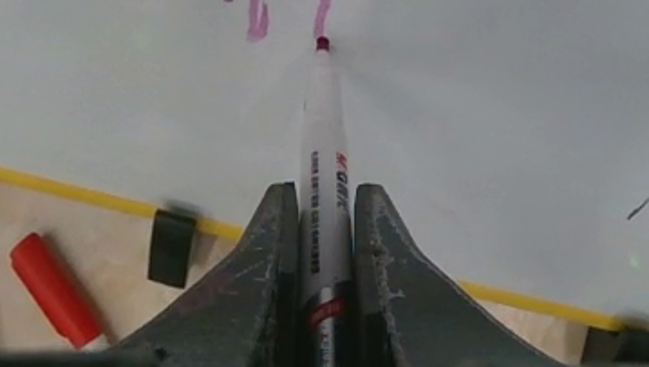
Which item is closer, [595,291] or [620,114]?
[620,114]

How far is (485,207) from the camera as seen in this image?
0.225 meters

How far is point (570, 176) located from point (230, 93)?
9.5 centimetres

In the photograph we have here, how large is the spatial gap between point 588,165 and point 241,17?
0.326 feet

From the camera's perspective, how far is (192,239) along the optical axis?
0.829ft

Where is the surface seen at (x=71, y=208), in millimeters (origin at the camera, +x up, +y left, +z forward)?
(-8, 88, 278)

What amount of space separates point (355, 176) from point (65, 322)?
115 mm

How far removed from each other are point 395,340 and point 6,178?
0.672ft

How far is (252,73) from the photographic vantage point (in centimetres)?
20.4

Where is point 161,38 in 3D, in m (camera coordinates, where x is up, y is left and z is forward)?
(0.037, 0.042, 0.200)

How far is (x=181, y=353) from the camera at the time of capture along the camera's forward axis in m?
0.072

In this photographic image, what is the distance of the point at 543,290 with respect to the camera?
24.7cm

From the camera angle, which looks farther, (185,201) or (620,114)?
(185,201)

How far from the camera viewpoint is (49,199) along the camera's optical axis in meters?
0.278

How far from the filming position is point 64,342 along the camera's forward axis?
28.0 centimetres

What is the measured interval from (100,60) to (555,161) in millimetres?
125

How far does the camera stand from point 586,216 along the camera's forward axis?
22.1 cm

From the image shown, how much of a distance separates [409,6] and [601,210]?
8.5 cm

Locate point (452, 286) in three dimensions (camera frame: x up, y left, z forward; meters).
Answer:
(-0.012, -0.015, 0.094)

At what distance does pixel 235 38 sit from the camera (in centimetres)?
19.6
